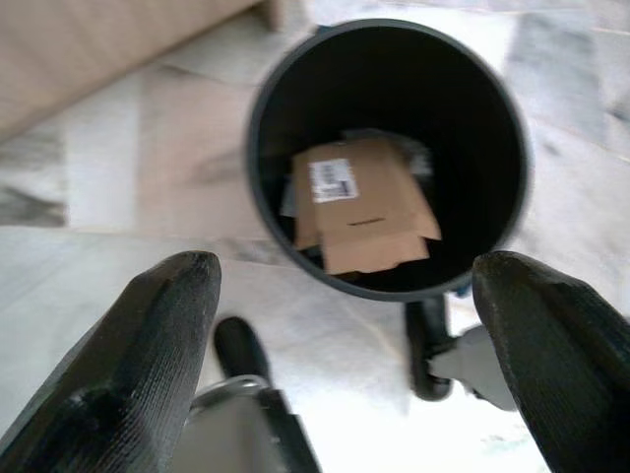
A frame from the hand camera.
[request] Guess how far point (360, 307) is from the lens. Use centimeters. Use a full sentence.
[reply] Point (360, 307) is at a depth of 64.5cm.
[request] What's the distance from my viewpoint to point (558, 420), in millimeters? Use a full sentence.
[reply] In this image, the depth of point (558, 420) is roughly 69mm.
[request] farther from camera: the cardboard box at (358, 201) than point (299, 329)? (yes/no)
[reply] No
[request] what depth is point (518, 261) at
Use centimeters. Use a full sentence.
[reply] The distance from the camera to point (518, 261) is 9.0cm.
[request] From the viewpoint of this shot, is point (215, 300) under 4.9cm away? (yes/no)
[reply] No
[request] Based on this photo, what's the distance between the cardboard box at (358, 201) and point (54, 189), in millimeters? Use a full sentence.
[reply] As the crow flies, the cardboard box at (358, 201) to point (54, 189) is 488mm.
